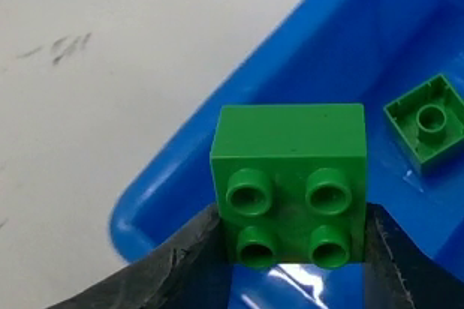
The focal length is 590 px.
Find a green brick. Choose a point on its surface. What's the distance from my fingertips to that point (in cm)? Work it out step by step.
Where the fingertips would meet: at (296, 217), depth ≈ 14.9 cm
Green brick: at (291, 162), depth ≈ 11.9 cm
Forward = object depth - fingertip depth = 11.9 - 14.9 = -3.0 cm
Right of the fingertips ≈ 0.0 cm
Down from the fingertips ≈ -1.5 cm
Distance = √(forward² + right² + down²) = √((-3.0)² + 0.0² + (-1.5)²) = 3.4 cm
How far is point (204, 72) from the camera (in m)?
0.312
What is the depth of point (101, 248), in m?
0.282
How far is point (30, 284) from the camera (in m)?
0.279
